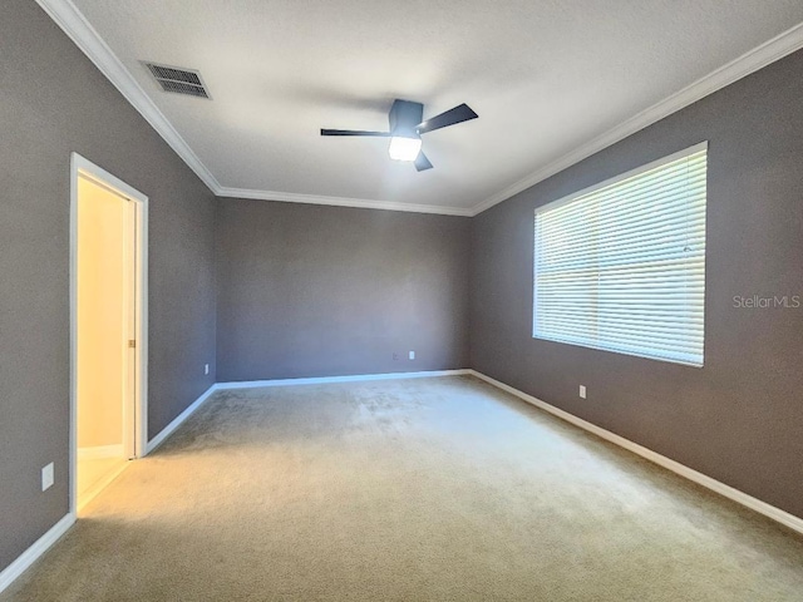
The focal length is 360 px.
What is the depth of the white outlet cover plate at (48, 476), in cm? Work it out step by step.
Endpoints: (47, 464), (47, 489)
Real span ≈ 12.9 cm
Span in the image = 489 − 464 = 25 px
Distance from the camera = focal length × real span / span in the image = 360 × 12.9 / 25 = 185.8 cm
